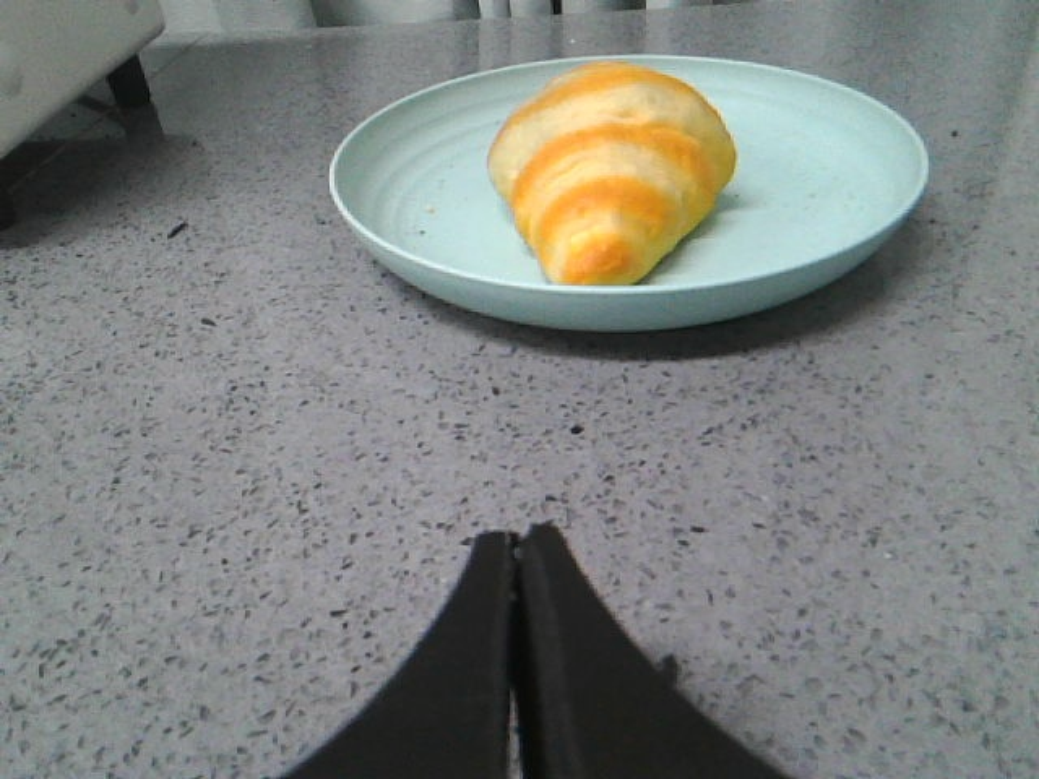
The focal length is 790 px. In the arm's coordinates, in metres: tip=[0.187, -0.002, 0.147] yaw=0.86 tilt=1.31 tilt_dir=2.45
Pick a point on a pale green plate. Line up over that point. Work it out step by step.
Pale green plate: pixel (812, 195)
Where the gripper would land: (555, 742)
Error right in the picture ≈ 0.104 m
Error up in the picture ≈ 0.190 m
Picture right, in the arm's axes = (cos(yaw), sin(yaw)) = (cos(0.86), sin(0.86)) = (0.652, 0.758)
Picture up, in the arm's axes = (-sin(yaw), cos(yaw)) = (-0.758, 0.652)
Move = error right × picture right + error up × picture up = 0.104 × (0.652, 0.758) + 0.190 × (-0.758, 0.652) = (-0.076, 0.203) m
Goal = tip + move = (0.187, -0.002) + (-0.076, 0.203) = (0.111, 0.201) m
Distance to move = √((-0.076)² + 0.203²) = 0.217 m
Lined up before moving (within 0.02 m)? 0.217 ≥ 0.02, so no
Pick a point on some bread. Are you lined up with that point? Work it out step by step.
Bread: pixel (616, 163)
Where the gripper would land: (555, 742)
Error right in the picture ≈ 0.032 m
Error up in the picture ≈ 0.158 m
Picture right, in the arm's axes = (cos(yaw), sin(yaw)) = (cos(0.86), sin(0.86)) = (0.652, 0.758)
Picture up, in the arm's axes = (-sin(yaw), cos(yaw)) = (-0.758, 0.652)
Move = error right × picture right + error up × picture up = 0.032 × (0.652, 0.758) + 0.158 × (-0.758, 0.652) = (-0.099, 0.127) m
Goal = tip + move = (0.187, -0.002) + (-0.099, 0.127) = (0.088, 0.125) m
Distance to move = √((-0.099)² + 0.127²) = 0.161 m
Lined up (within 0.02 m)? 0.161 ≥ 0.02, so no
